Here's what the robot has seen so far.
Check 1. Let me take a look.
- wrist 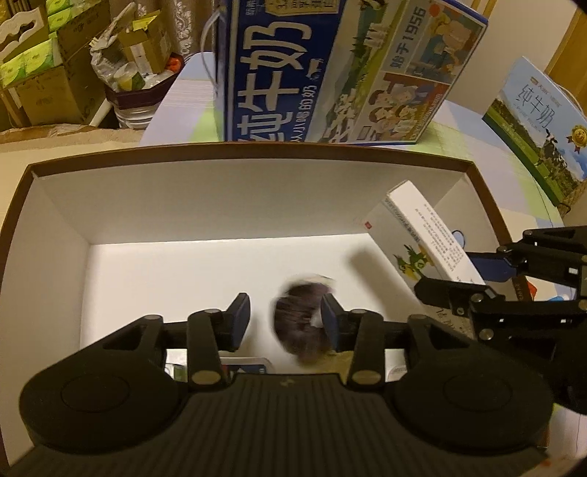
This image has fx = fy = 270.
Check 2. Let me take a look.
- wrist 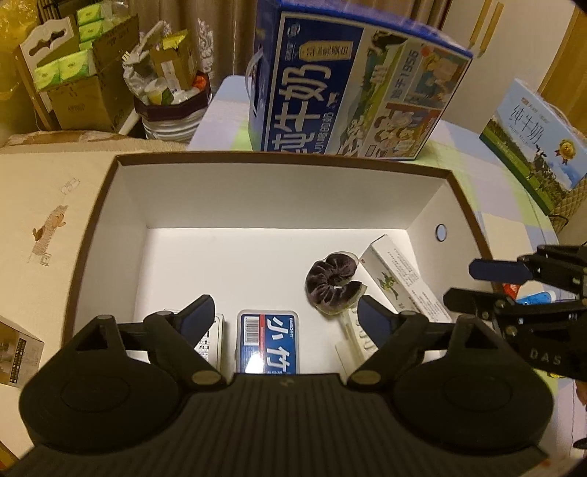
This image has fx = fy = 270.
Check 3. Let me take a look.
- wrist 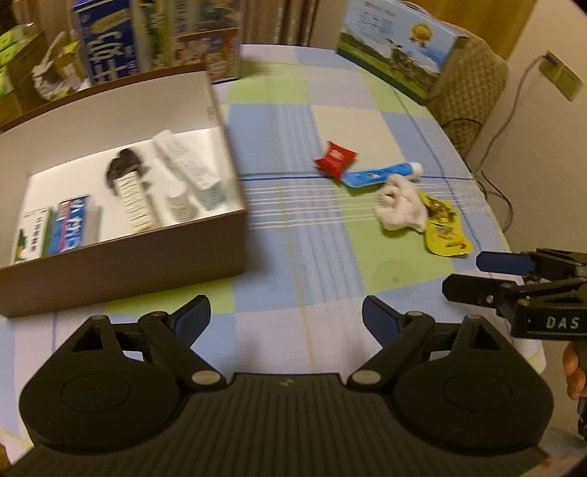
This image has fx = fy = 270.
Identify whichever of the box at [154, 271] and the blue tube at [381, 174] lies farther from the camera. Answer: blue tube
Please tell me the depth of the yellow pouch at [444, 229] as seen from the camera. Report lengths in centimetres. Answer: 34.8
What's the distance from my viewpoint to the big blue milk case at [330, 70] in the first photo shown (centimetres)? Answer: 22.0
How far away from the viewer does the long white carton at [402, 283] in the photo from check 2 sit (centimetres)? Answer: 26.4
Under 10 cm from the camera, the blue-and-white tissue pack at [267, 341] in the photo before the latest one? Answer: No
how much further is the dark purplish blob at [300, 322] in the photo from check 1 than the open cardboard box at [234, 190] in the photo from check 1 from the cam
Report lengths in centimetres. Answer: 3.2
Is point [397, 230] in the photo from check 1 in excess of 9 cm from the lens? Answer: Yes
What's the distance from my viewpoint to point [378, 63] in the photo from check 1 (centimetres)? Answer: 22.1
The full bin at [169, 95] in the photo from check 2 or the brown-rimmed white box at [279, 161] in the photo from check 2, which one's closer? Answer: brown-rimmed white box
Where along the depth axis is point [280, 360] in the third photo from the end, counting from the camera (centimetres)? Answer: 20.3
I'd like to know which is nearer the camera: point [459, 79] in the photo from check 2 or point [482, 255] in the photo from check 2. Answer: point [482, 255] in the photo from check 2
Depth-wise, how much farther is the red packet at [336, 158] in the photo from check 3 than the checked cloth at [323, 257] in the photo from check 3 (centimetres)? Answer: 5.0
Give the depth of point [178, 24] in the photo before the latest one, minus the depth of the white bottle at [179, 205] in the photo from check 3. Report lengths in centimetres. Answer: 78.4
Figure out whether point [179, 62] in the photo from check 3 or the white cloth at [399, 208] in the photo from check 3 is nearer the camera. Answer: white cloth at [399, 208] in the photo from check 3
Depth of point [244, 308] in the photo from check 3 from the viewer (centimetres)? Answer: 27.1
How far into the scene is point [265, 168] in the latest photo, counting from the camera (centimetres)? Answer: 37.0
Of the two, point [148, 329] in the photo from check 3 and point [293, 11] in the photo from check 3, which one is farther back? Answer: point [293, 11] in the photo from check 3
